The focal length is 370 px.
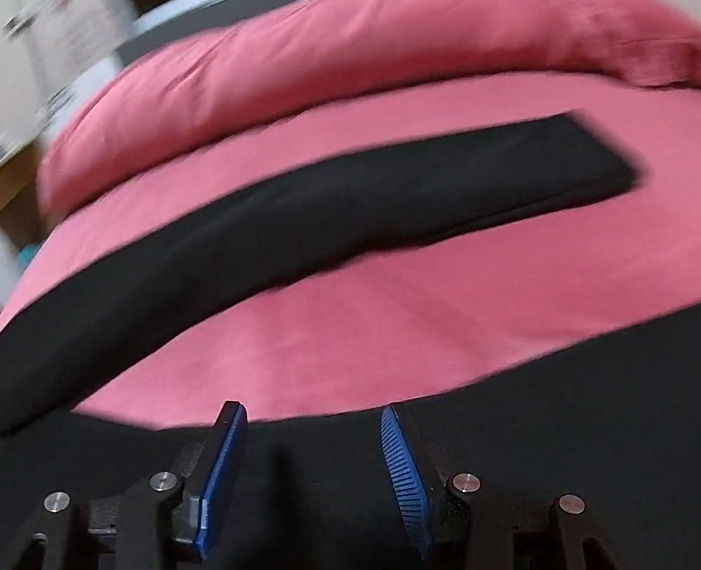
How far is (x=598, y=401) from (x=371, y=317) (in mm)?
125

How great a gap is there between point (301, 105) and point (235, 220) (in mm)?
372

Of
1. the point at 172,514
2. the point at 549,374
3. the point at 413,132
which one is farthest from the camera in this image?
the point at 413,132

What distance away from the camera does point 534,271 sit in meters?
0.20

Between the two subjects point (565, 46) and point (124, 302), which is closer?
point (124, 302)

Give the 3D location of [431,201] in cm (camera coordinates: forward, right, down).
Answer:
(22.6, 5.2, -5.3)

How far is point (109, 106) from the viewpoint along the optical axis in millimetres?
462

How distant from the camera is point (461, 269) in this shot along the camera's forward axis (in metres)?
0.21

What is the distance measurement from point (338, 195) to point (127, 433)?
19.9cm

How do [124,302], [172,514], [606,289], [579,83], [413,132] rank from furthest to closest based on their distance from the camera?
[579,83], [413,132], [124,302], [606,289], [172,514]

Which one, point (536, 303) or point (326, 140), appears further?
point (326, 140)

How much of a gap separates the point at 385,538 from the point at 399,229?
0.548 ft

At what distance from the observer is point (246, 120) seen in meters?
0.51

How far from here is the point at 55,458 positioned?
0.530 ft

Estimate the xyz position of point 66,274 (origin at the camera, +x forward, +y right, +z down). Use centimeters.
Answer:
(35.6, -34.6, -2.0)

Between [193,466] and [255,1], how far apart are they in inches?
71.08

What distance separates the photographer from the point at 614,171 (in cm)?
22.5

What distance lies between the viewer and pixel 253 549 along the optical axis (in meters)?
0.11

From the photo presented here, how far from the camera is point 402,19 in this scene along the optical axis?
44.5 centimetres

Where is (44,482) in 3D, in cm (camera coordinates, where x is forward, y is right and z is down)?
(14.8, -19.3, 12.4)

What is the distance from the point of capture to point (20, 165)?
1370mm

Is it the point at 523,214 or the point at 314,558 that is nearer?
the point at 314,558

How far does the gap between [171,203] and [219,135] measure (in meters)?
0.19
